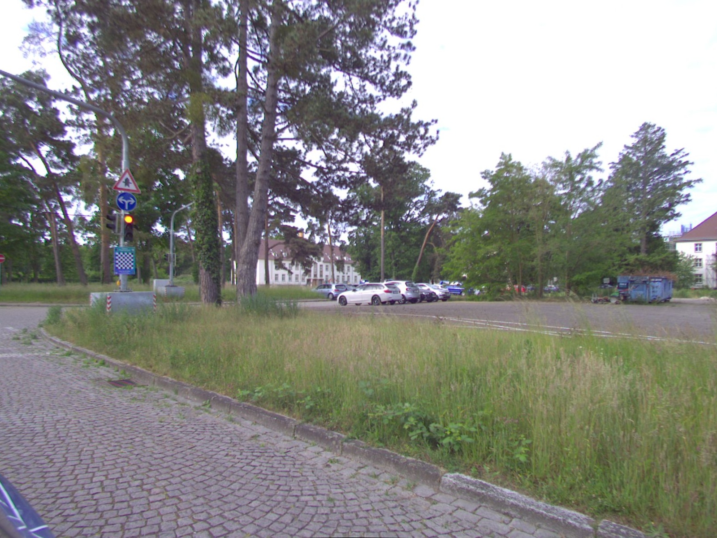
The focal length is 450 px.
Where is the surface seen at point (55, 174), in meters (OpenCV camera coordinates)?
(-26.42, -7.99, 38.78)

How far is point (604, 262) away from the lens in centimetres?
2775

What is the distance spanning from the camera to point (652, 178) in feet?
258

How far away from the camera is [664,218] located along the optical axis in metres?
74.8

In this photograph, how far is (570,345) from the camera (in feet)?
25.4

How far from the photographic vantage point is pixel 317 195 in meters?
21.7

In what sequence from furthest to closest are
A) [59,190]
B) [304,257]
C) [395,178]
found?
[304,257] → [59,190] → [395,178]

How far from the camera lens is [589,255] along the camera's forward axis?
28.1 meters

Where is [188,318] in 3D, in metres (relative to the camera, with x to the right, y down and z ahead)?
(-5.10, 1.44, 13.39)

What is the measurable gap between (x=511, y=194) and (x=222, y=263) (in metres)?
22.5

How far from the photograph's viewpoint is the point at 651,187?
259 feet

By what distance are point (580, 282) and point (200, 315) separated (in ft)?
80.5

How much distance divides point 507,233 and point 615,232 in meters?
7.77

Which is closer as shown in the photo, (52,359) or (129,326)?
(52,359)

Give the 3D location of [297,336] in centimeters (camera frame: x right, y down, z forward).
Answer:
(-130, 139, 951)

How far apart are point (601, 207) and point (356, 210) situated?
18.0 meters

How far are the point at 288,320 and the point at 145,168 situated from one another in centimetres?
1294

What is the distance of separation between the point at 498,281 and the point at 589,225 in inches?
335

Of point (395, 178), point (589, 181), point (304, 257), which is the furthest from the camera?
point (304, 257)

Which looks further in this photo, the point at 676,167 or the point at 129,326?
the point at 676,167

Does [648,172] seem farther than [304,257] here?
Yes

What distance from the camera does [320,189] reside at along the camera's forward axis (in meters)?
19.1

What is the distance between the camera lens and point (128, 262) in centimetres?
4273
